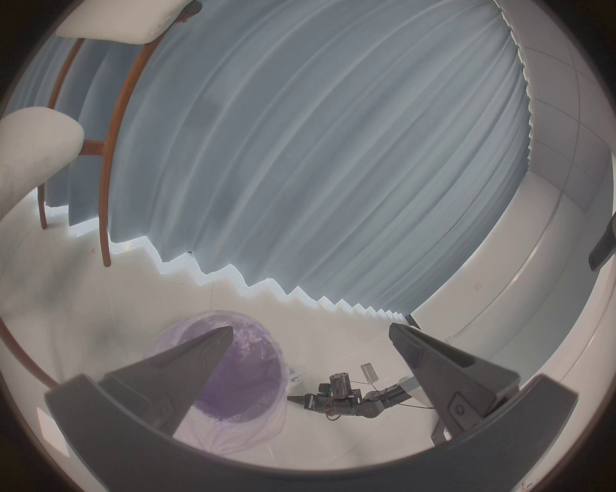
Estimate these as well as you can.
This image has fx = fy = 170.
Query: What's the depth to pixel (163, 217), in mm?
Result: 433 mm
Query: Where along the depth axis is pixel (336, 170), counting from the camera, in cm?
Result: 50.6 cm
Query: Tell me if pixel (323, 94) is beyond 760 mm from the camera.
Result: no
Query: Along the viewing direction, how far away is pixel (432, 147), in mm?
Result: 526 mm
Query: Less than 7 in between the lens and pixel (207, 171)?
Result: no
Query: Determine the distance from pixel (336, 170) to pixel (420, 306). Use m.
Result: 2.130 m
